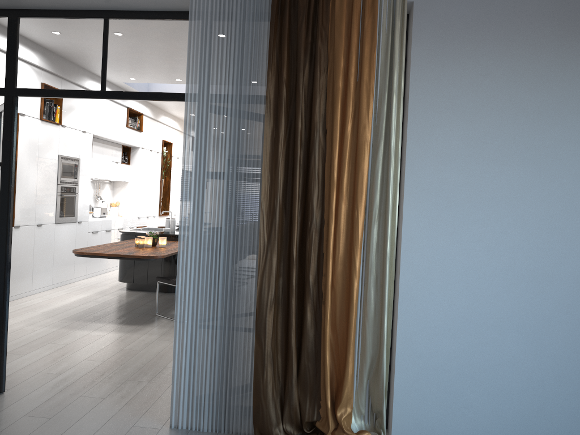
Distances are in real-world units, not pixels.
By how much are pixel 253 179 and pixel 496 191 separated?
1.47 m

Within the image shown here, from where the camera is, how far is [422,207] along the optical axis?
304 cm

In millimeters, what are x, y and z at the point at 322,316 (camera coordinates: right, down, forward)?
(194, 669, 2998)

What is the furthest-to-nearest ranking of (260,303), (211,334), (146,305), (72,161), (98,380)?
(72,161) → (146,305) → (98,380) → (211,334) → (260,303)

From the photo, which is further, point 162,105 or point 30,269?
point 162,105

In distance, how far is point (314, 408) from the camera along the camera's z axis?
295 centimetres

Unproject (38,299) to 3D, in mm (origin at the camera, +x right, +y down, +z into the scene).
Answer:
(-3279, 1247, 6554)

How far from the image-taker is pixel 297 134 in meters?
2.95

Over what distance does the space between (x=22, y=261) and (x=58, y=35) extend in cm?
411

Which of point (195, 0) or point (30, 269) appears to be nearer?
point (195, 0)

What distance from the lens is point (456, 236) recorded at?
3.02m

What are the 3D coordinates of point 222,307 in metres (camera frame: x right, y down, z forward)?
(-0.42, 0.64, 3.13)

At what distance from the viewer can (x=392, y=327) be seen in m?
3.27

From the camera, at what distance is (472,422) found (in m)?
3.02

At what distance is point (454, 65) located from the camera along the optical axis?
9.92ft

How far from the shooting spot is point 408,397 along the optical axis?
3.05m

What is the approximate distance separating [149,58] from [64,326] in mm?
3316

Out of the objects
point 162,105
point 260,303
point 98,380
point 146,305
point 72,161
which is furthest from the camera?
point 162,105

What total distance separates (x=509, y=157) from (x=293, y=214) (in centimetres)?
133

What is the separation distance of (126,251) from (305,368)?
332 cm

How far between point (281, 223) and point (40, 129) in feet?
17.2

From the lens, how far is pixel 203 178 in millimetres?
3138

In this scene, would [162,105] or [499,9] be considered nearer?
[499,9]
